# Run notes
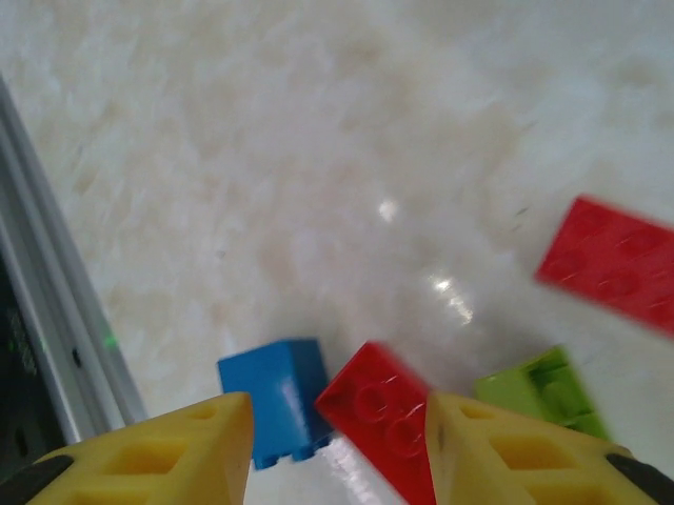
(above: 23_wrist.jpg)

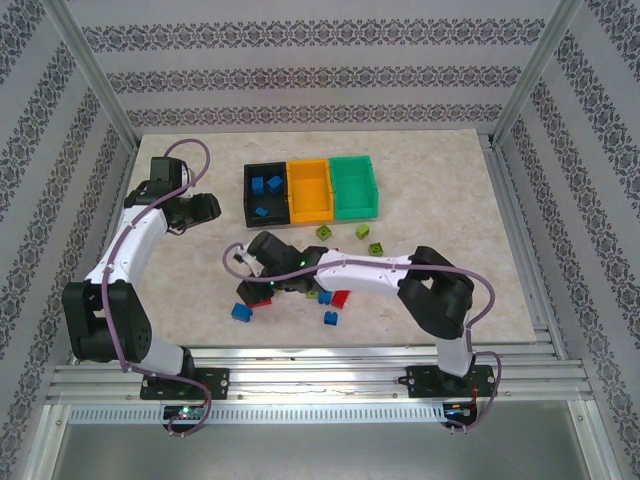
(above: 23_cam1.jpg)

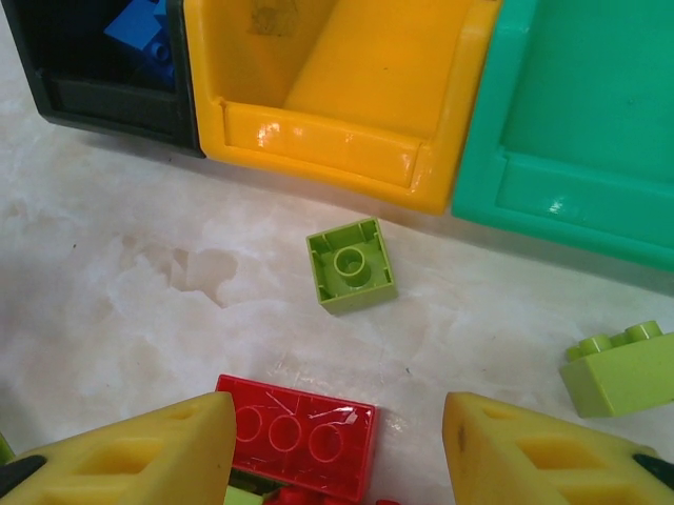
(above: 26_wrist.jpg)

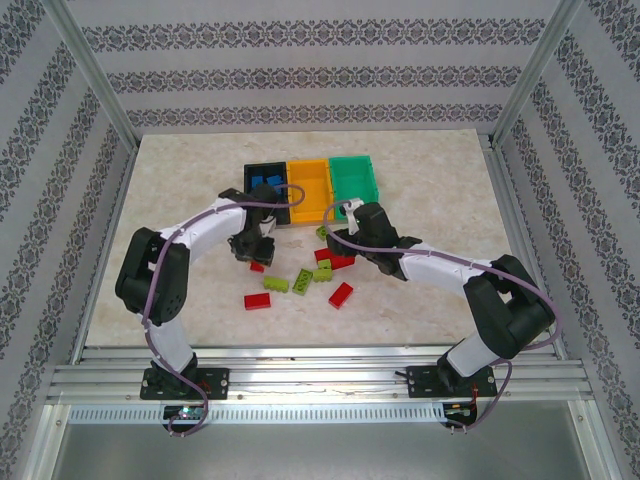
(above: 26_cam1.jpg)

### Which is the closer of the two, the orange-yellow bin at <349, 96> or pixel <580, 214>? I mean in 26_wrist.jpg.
pixel <580, 214>

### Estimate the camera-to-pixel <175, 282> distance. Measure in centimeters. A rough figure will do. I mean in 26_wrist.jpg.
21

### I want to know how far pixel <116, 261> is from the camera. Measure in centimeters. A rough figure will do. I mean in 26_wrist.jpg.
23

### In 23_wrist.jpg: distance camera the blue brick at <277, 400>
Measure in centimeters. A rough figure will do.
15

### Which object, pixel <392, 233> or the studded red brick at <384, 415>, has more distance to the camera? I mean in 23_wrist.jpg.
pixel <392, 233>

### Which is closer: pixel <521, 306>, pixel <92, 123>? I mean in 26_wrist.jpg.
pixel <521, 306>

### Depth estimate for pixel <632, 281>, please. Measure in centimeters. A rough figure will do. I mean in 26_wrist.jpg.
17

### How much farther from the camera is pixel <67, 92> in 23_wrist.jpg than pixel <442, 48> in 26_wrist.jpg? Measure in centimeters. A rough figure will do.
5

